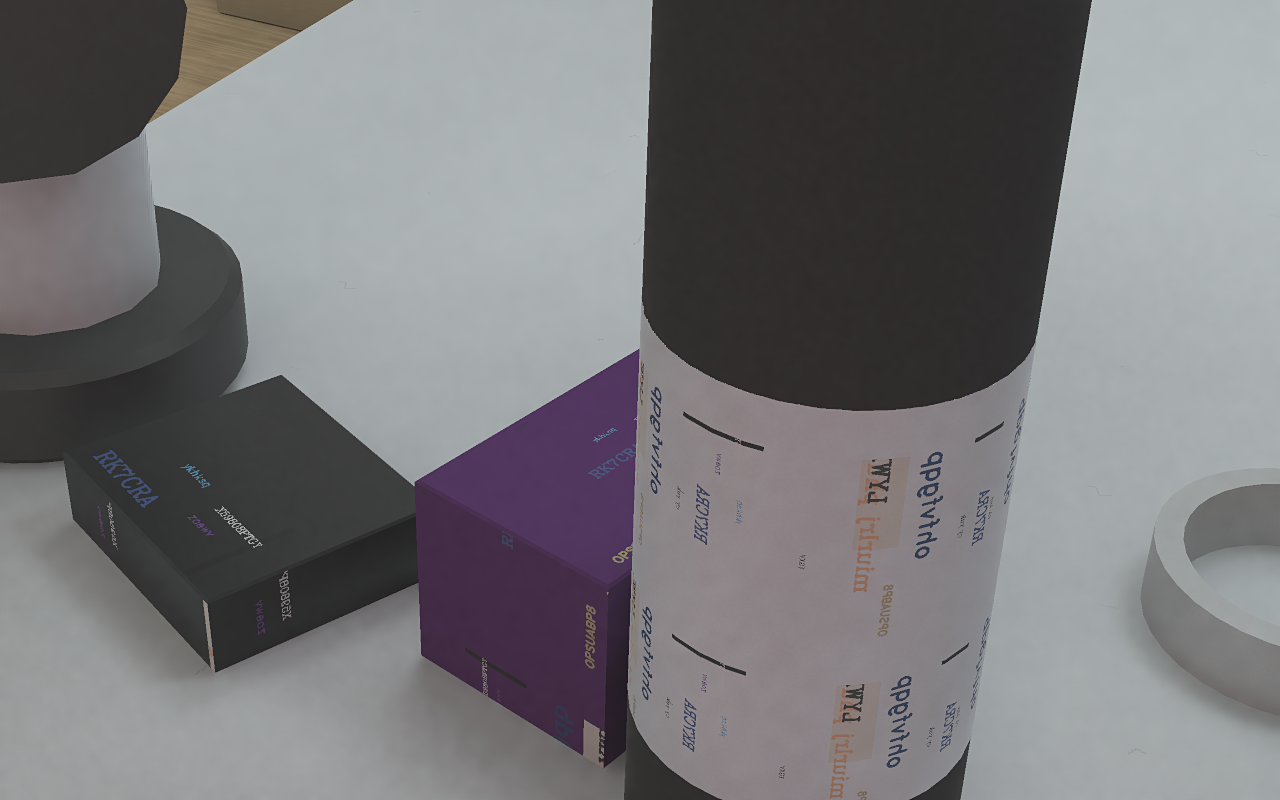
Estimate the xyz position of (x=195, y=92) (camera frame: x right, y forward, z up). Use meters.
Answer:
(-0.541, 2.366, 0.374)

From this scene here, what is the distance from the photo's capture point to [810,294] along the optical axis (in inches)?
15.13

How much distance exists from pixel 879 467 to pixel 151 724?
0.24m

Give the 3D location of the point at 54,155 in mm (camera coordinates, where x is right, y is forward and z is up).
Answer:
(-179, 594, 75)

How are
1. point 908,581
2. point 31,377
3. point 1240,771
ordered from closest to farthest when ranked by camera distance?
point 908,581 → point 1240,771 → point 31,377

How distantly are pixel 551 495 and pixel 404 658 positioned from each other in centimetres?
7.6

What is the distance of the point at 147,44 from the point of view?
58.5 centimetres

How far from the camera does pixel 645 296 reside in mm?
425

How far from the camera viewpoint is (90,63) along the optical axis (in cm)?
58.3

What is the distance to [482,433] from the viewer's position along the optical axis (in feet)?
2.18

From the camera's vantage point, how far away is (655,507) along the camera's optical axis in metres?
0.44

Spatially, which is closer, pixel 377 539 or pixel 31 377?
pixel 377 539

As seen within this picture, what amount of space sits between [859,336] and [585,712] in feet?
0.58

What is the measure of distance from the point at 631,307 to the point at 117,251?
195 millimetres

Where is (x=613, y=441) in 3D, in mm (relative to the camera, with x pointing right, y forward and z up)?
(-7, 549, -12)

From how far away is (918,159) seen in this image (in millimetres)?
367

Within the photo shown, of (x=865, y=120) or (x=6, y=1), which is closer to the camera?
(x=865, y=120)

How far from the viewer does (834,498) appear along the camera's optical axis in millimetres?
409

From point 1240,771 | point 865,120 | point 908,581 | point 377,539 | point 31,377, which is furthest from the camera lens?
point 31,377

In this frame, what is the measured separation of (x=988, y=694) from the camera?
1.833ft

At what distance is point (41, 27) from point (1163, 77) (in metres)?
0.57

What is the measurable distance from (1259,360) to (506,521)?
0.34 m

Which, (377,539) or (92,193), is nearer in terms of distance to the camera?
(377,539)
